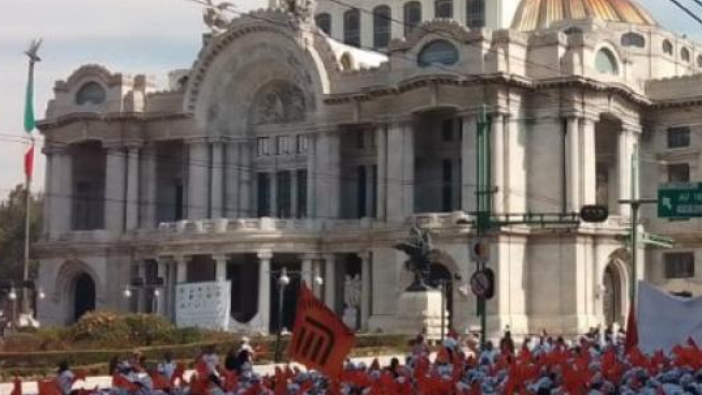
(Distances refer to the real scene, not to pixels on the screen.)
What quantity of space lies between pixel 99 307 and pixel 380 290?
18.1 meters

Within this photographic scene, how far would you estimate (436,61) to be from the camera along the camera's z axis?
209ft

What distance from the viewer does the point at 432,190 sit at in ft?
222

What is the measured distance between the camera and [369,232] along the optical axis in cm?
6332

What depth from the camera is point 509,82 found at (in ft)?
202

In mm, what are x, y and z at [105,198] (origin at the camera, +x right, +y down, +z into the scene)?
(-13956, 73, 76690)

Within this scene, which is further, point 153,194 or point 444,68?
point 153,194

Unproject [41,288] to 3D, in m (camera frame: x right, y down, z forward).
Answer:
(-17.48, 5.20, 76.63)

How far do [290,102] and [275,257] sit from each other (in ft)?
28.8

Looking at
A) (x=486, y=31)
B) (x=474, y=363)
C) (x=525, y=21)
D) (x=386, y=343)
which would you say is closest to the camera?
(x=474, y=363)

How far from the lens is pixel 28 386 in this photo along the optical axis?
35.9 m

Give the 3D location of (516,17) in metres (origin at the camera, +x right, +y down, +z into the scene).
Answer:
(9.47, -10.38, 74.09)

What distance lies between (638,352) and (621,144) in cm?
4132

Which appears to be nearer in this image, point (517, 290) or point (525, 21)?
point (517, 290)

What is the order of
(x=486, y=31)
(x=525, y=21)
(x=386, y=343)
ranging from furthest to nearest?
1. (x=525, y=21)
2. (x=486, y=31)
3. (x=386, y=343)

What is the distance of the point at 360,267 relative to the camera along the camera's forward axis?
217 feet

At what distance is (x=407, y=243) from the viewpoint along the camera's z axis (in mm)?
58518

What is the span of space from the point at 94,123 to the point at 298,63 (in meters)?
14.6

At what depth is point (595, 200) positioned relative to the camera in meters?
64.5

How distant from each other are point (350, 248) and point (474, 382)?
149ft

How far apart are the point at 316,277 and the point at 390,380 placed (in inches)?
1877

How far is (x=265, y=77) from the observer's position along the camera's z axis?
69690mm
